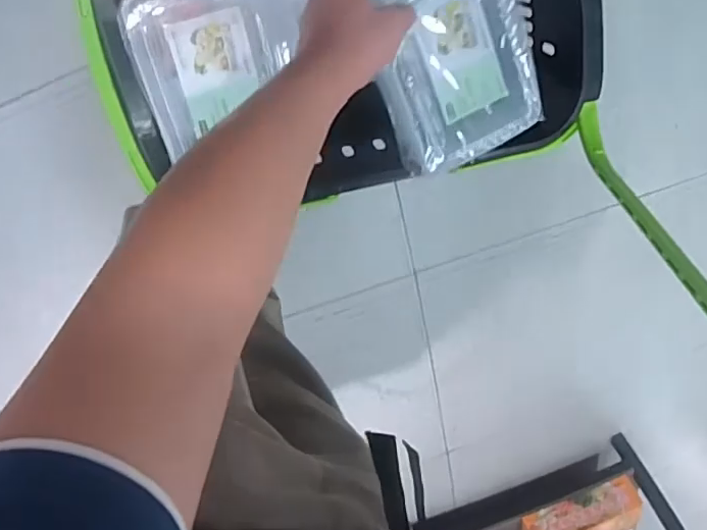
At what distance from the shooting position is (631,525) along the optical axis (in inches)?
67.12

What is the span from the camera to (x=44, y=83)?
90.9 cm

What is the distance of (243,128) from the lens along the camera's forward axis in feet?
1.077

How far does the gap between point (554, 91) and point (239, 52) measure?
0.383 metres

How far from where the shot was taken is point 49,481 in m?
0.173

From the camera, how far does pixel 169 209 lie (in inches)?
10.97

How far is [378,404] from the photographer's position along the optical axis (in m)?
1.464

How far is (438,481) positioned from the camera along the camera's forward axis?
5.564 feet

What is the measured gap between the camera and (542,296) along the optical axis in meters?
1.501

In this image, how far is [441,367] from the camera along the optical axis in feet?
4.895

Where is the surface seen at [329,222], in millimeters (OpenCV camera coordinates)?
(-45, -81, 1193)

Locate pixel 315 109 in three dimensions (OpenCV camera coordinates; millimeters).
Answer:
(-21, -93, 367)

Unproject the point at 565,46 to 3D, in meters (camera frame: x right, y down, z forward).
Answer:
(0.250, -0.254, 0.665)
